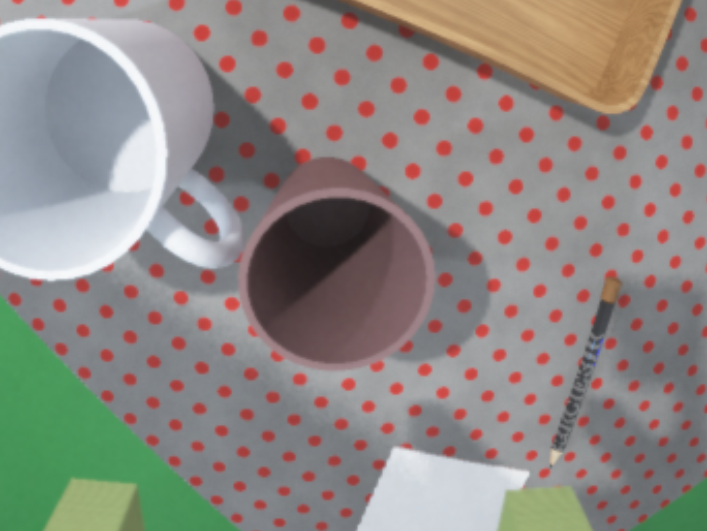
[request] The mug at (75,145) from the tile at (435,509), distance?
[reply] 30.0 centimetres
[request] Could you tell me how far apart pixel (561,71) and the pencil at (586,366) really are?
[reply] 16.4 centimetres
[request] Work out how far the cup at (335,269) is from the camera's viewpoint.
[reply] 30.1 centimetres
[request] What is the distance between the camera and the mug at (75,145)?
[reply] 29.6 centimetres
[request] From the camera, how far is the tile at (435,509)?
[reply] 39.3 centimetres
[request] From where the camera stands, is pixel (65,160) or the pencil at (586,366) closer?
[reply] pixel (65,160)
[request] how far the cup at (335,269) from pixel (695,317)
[reply] 22.6 centimetres
